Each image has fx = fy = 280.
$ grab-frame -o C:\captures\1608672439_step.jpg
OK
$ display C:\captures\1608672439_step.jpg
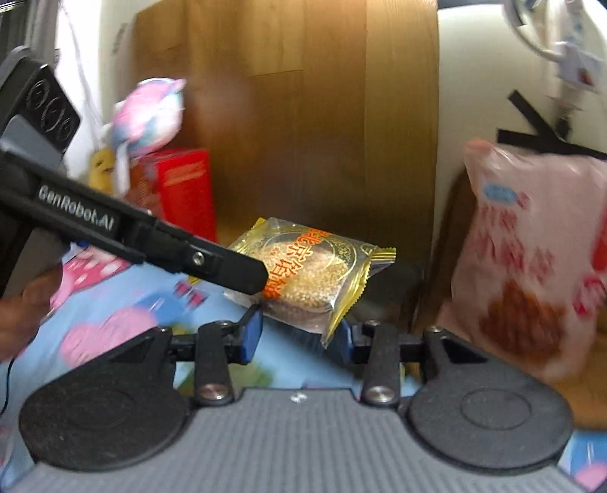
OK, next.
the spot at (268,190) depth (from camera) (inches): 16.7
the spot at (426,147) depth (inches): 10.7
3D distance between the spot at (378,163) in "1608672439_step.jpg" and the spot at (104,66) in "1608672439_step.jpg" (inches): 31.3
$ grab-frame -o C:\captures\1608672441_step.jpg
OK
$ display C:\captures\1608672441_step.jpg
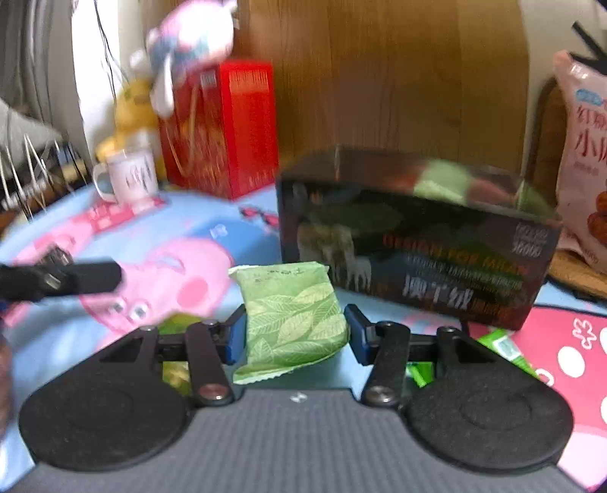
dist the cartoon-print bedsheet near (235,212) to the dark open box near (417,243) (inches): 9.4
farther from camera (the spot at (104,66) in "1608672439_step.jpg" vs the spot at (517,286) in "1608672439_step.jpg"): spot at (104,66) in "1608672439_step.jpg"
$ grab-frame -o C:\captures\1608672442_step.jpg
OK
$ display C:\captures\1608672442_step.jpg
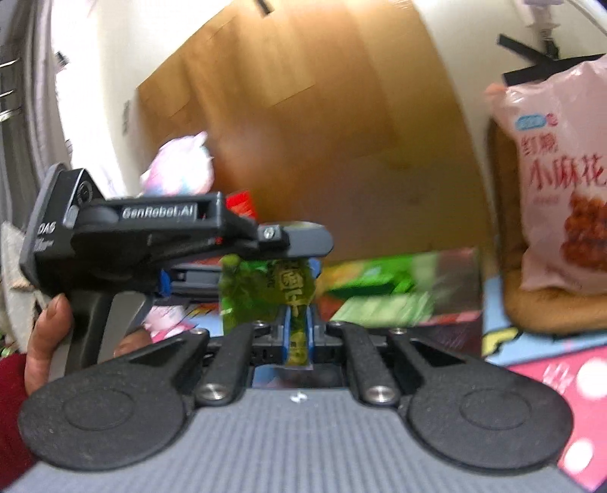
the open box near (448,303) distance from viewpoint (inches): 6.8
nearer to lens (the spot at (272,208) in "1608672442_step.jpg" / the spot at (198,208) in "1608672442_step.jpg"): spot at (198,208) in "1608672442_step.jpg"
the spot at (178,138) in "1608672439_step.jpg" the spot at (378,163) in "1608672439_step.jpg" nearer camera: spot at (378,163) in "1608672439_step.jpg"
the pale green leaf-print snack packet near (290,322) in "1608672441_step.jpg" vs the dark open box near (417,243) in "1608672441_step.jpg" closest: pale green leaf-print snack packet
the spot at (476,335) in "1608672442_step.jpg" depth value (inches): 5.7
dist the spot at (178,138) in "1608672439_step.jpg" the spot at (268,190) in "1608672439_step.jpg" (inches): 9.0
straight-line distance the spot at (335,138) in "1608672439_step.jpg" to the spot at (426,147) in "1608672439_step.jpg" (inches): 4.4
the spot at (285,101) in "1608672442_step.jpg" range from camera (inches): 14.9
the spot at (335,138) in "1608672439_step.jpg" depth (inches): 12.9
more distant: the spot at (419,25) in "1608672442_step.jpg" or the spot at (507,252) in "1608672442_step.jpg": spot at (507,252) in "1608672442_step.jpg"
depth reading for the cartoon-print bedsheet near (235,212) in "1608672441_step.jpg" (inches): 13.5
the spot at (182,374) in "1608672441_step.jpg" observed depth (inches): 5.1
